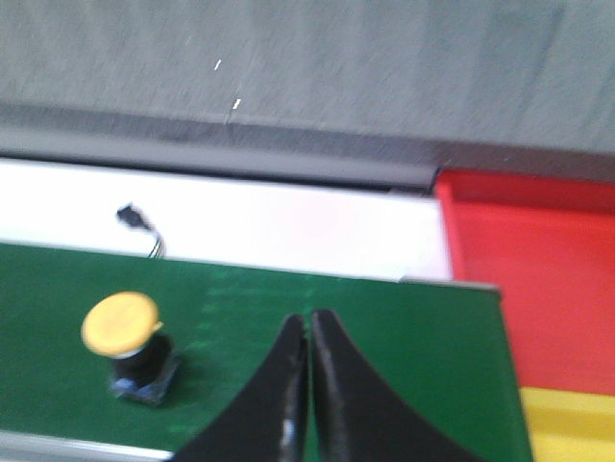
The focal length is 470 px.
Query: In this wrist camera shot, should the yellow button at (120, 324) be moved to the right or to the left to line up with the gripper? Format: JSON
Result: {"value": "right"}
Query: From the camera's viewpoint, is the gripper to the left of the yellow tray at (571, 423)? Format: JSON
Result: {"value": true}
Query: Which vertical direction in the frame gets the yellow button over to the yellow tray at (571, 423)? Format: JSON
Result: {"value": "down"}
